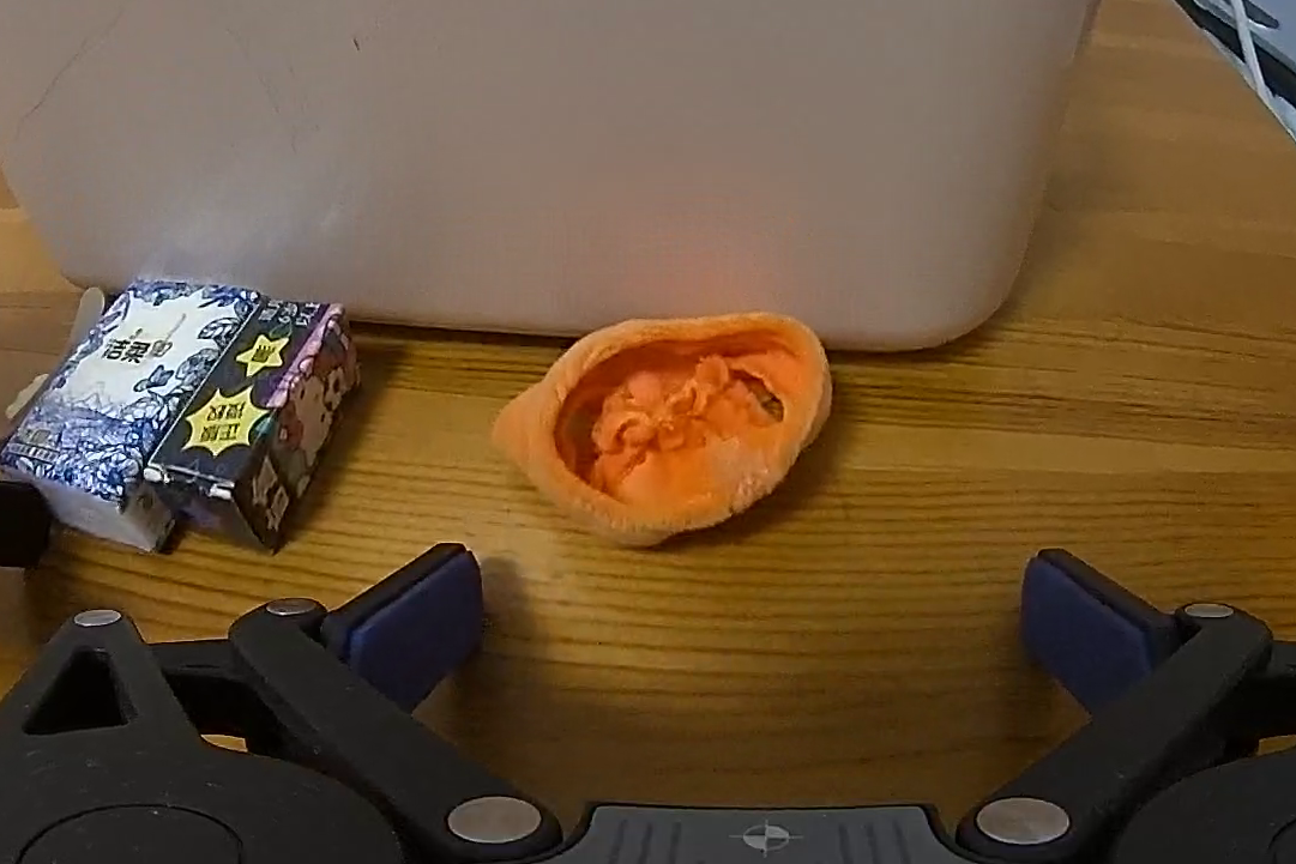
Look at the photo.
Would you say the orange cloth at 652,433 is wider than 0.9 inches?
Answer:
Yep.
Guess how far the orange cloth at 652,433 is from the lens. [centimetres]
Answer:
16.5 centimetres.
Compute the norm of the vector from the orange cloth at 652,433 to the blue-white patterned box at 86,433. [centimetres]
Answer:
12.4 centimetres.
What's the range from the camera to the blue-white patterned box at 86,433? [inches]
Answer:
5.9 inches.
